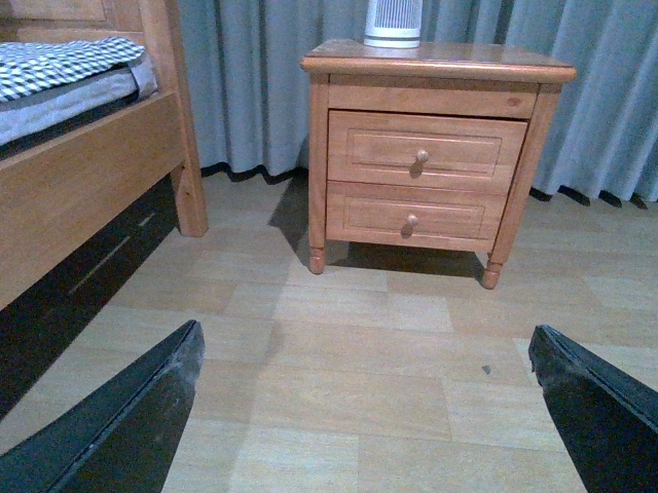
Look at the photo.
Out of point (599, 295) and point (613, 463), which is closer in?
point (613, 463)
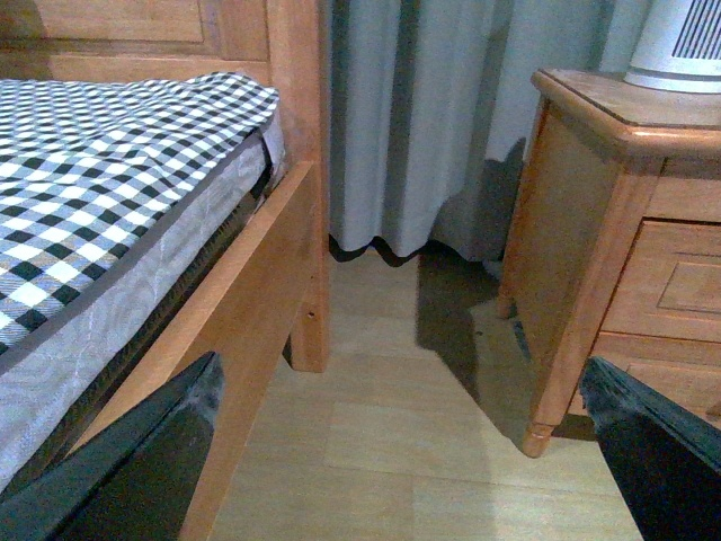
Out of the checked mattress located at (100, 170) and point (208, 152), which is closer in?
the checked mattress located at (100, 170)
